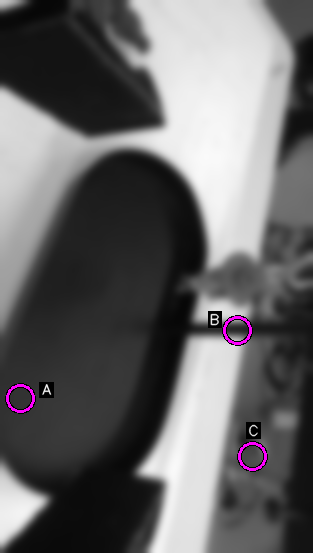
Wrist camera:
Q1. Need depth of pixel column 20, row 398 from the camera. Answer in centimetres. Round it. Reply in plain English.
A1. The scene depth at pixel column 20, row 398 is 27 centimetres.

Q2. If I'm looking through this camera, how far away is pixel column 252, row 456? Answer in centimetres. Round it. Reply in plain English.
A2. Seen from the camera, pixel column 252, row 456 lies at a depth of 124 centimetres.

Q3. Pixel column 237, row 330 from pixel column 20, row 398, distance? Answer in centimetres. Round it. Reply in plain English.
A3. The vector from pixel column 237, row 330 to pixel column 20, row 398 has a length of 17 centimetres.

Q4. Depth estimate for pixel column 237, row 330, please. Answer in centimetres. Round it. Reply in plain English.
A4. Pixel column 237, row 330 sits 27 centimetres from the camera.

